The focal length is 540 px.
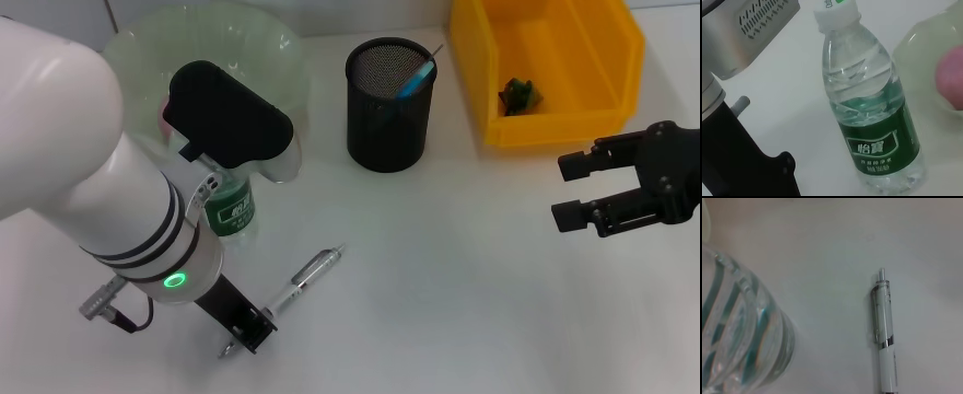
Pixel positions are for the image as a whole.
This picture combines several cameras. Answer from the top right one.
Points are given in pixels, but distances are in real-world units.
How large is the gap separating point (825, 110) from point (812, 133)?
0.128ft

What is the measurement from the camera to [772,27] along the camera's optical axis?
35.2 centimetres

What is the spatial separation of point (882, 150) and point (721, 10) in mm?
183

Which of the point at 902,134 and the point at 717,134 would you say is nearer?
the point at 717,134

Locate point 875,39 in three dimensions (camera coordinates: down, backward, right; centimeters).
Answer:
(-4.5, -41.5, 3.3)

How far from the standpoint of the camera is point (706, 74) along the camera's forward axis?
0.35m

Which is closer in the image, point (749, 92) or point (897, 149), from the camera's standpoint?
point (897, 149)

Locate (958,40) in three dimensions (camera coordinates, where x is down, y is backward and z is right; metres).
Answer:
(-0.063, -0.594, 0.137)

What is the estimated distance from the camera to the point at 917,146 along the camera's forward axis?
1.512 feet

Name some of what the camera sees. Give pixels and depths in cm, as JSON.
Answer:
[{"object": "green label", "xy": [881, 145], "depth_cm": 43.2}]

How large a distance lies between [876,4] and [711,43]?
524 mm

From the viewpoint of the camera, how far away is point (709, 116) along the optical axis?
13.86 inches

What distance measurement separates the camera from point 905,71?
0.56 metres

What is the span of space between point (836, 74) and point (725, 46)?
11.1 cm

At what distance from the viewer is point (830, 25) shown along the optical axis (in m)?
0.39

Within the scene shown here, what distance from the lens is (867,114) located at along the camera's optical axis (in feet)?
1.37

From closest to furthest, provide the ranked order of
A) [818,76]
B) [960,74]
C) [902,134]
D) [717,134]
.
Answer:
[717,134] → [902,134] → [960,74] → [818,76]

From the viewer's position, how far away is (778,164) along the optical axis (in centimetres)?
39.8
